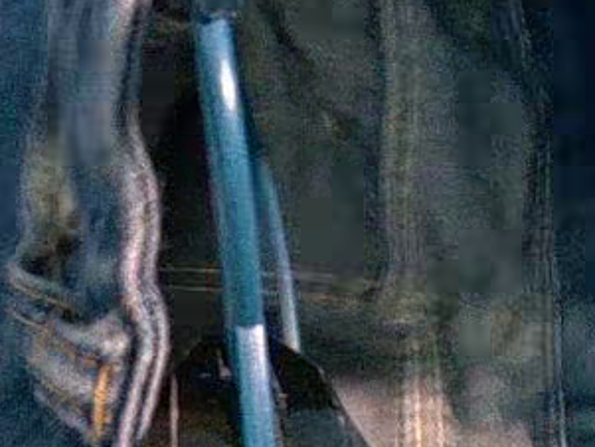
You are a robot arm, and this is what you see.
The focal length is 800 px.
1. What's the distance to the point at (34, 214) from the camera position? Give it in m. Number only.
0.12
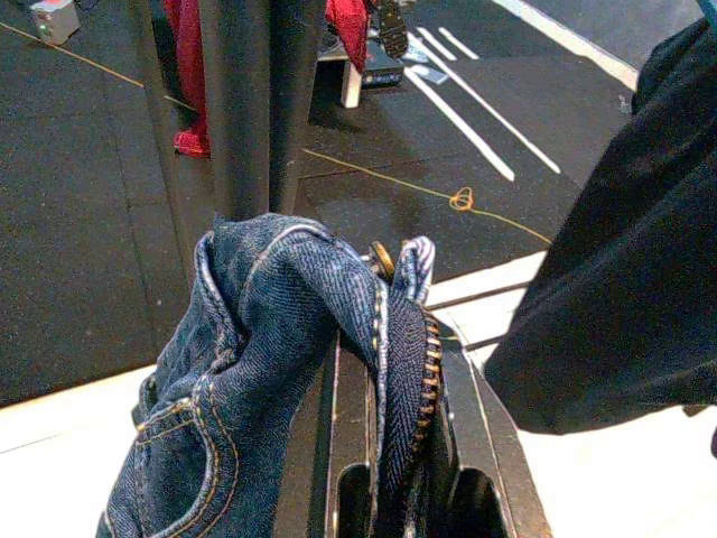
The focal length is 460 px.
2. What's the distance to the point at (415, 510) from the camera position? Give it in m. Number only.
0.07
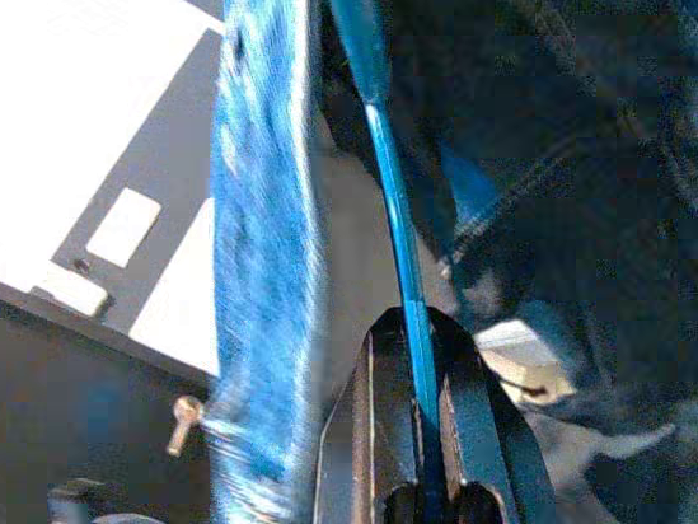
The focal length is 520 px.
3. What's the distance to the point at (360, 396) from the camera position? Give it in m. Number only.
0.08
